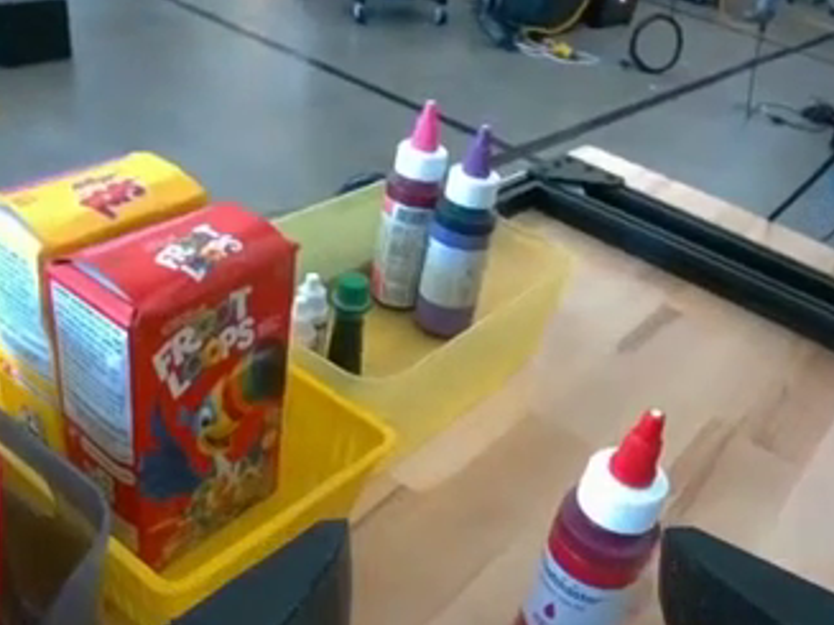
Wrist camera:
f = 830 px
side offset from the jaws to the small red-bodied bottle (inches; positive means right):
1.6
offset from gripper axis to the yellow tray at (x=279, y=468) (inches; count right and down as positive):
-3.0, 3.5
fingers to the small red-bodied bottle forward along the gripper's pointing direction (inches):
5.6
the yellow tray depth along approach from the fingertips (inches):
9.0
